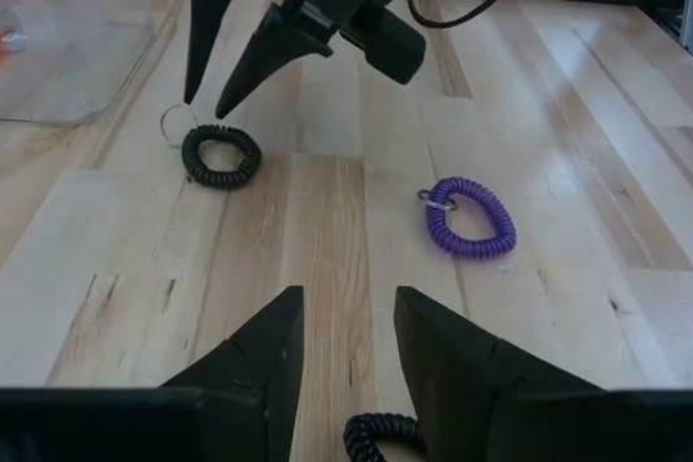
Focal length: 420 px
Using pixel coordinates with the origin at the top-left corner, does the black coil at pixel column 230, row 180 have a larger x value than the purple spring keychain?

no

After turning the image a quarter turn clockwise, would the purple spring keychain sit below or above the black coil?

below

